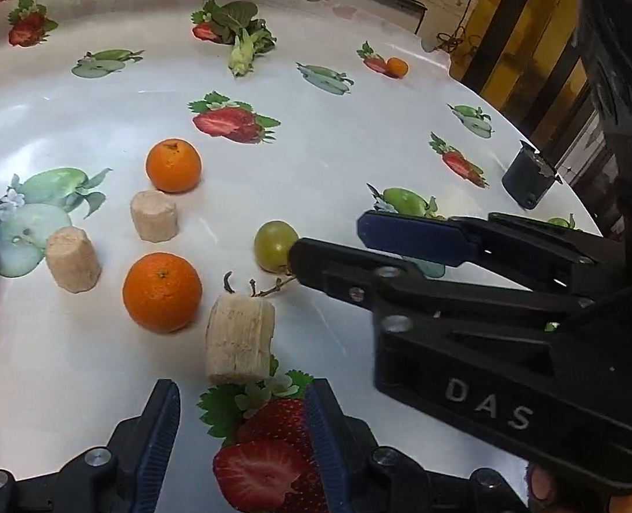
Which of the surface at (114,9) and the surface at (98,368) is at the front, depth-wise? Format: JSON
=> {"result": "surface at (98,368)"}
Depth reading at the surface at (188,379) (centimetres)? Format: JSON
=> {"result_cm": 14.7}
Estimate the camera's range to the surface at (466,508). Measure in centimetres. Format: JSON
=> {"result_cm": 6.5}
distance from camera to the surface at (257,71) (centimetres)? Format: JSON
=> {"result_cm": 37.8}
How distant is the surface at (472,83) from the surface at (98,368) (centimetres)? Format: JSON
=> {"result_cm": 158.7}
